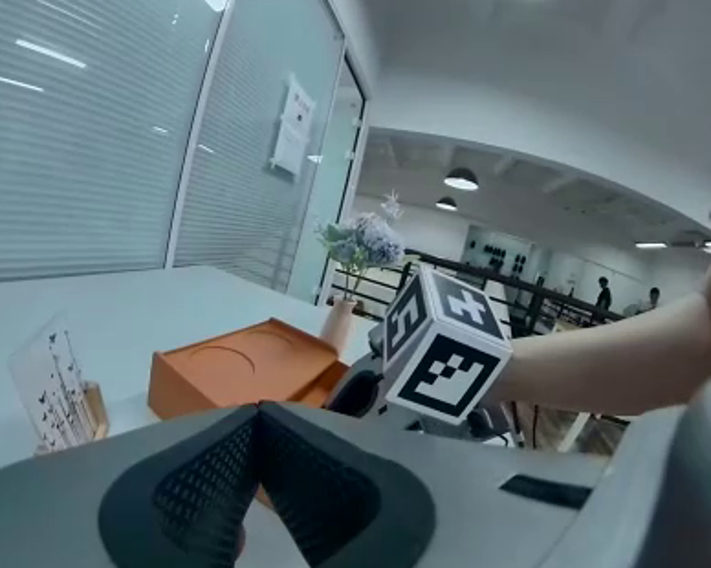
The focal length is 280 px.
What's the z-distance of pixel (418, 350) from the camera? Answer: 17.5 cm
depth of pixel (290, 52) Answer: 114.8 cm
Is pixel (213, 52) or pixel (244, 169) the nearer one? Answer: Pixel (213, 52)
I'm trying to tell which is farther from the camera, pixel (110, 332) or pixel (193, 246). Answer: Pixel (193, 246)
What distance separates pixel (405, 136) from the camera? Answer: 299.9 cm
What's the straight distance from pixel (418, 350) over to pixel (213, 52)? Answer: 110.6 cm
